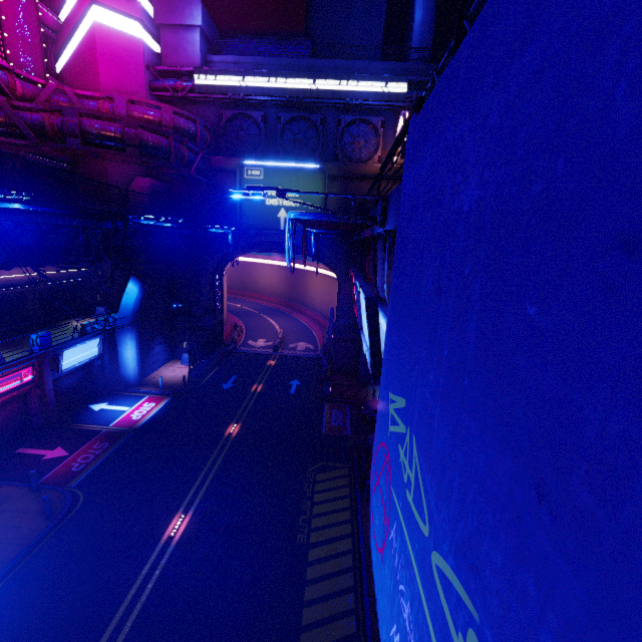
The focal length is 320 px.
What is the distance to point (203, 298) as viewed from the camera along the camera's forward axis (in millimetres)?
30922

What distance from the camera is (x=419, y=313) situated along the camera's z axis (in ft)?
10.1

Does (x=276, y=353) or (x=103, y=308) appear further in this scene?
(x=276, y=353)

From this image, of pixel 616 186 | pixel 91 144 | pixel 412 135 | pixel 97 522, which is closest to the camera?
pixel 616 186

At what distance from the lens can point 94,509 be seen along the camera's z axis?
14398 mm

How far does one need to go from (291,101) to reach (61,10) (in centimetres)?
1842

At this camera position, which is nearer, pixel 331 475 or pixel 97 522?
pixel 97 522

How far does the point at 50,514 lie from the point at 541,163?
19402 mm

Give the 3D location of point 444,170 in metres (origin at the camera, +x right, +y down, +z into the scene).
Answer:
(1.01, -1.24, 2.63)

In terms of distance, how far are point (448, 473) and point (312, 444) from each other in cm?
1910

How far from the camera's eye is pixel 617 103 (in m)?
0.99

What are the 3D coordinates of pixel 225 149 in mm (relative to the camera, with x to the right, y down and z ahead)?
(-8804, -15718, 29500)

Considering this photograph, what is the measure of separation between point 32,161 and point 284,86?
2025 cm

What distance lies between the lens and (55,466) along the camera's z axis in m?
16.8

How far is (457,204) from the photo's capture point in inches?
89.7

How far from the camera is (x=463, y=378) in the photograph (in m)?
1.97

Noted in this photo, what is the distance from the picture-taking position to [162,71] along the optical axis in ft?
95.8

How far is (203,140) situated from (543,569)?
31795mm

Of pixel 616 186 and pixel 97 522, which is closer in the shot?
pixel 616 186

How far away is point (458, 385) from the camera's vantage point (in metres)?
2.04

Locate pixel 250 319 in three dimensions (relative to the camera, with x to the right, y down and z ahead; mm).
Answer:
(-11133, -237, 50531)

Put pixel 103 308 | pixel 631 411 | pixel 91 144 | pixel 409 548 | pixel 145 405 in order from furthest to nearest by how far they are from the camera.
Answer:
pixel 103 308, pixel 145 405, pixel 91 144, pixel 409 548, pixel 631 411

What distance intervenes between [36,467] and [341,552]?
1608 cm
